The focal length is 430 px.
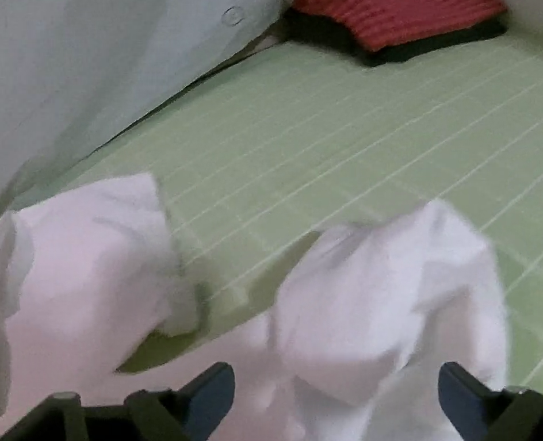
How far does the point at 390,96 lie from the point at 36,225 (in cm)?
43.3

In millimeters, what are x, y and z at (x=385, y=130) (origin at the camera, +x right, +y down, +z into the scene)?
(106, -88, 394)

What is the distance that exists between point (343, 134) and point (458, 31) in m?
0.267

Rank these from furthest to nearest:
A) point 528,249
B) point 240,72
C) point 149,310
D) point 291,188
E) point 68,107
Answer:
point 240,72 → point 68,107 → point 291,188 → point 149,310 → point 528,249

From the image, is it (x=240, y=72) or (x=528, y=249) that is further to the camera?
(x=240, y=72)

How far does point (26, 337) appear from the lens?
0.324 meters

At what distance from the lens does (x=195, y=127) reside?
0.506m

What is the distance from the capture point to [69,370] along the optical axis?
28.1cm

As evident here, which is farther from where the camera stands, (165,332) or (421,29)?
(421,29)

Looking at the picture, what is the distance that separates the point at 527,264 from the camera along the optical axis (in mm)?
238

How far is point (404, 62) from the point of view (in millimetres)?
500

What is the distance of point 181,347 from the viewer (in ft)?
0.899

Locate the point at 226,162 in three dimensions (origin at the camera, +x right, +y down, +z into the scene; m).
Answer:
(-0.046, -0.058, 0.425)

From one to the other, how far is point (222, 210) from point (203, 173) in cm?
7.0

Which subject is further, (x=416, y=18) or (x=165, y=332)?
(x=416, y=18)

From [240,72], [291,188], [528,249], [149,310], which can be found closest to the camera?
[528,249]

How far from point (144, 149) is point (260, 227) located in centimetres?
24.8

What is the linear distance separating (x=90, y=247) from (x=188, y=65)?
301 millimetres

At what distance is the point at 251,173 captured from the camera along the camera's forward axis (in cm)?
39.6

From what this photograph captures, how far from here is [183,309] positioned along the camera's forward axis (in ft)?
0.956

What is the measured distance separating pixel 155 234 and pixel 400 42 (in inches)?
14.33

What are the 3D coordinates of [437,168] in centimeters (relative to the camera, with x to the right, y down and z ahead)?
(13.4, -4.5, 33.1)

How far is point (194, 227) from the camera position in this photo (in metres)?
0.360
